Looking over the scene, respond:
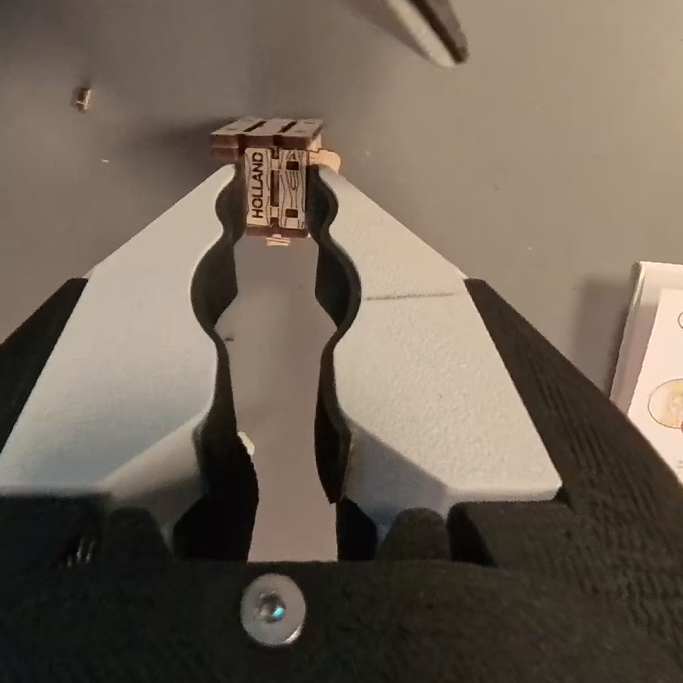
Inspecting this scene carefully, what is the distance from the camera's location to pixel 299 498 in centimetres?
22.9

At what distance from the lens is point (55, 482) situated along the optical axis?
66mm

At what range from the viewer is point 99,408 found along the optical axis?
7.4 cm

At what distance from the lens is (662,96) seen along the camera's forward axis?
6.09 inches

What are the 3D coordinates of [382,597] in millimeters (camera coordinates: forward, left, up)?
(58, -3, -22)

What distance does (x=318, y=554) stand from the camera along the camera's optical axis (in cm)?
24.0

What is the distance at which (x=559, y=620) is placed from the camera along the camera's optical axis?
0.06 meters

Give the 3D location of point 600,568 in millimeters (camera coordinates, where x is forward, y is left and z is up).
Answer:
(67, -25, -21)

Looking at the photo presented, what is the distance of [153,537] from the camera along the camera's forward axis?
6.3 cm

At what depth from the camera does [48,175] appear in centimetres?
17.2

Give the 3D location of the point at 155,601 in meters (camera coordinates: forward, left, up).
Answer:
(0.055, 0.018, -0.022)

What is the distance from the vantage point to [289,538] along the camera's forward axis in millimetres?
238
